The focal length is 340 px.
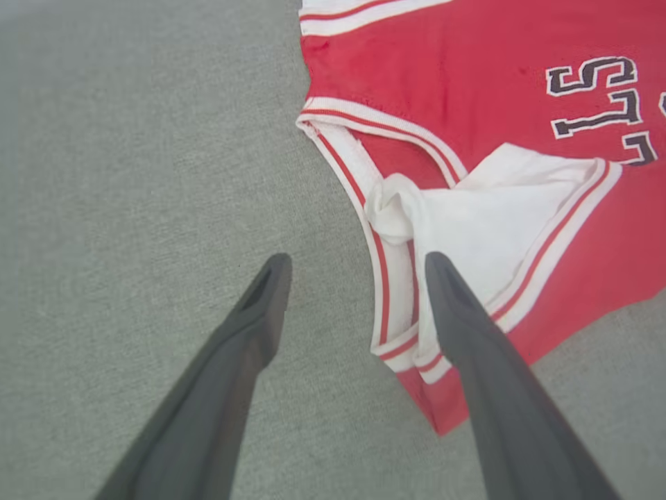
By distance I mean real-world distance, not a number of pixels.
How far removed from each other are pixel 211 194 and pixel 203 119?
0.183 ft

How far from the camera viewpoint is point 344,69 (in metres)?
0.218

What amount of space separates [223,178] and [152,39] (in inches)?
5.43

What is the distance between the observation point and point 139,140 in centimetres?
23.2

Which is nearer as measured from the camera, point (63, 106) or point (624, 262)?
point (624, 262)

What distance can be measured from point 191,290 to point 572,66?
28.8 centimetres

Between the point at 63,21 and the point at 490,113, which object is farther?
the point at 63,21

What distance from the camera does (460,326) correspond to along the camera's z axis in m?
0.077

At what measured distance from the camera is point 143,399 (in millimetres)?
194

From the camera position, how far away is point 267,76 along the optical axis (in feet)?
0.769

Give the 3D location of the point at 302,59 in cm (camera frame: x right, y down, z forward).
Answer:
(-2.1, -13.4, 23.6)

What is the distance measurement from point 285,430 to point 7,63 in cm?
34.7

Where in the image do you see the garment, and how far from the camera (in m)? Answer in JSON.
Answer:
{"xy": [485, 91], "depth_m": 0.209}

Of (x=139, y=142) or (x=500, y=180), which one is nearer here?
(x=500, y=180)

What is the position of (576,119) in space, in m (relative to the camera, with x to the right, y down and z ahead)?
(0.160, -0.086, 0.201)

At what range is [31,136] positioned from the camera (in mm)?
245

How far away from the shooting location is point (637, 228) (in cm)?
17.7

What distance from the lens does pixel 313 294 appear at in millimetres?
196
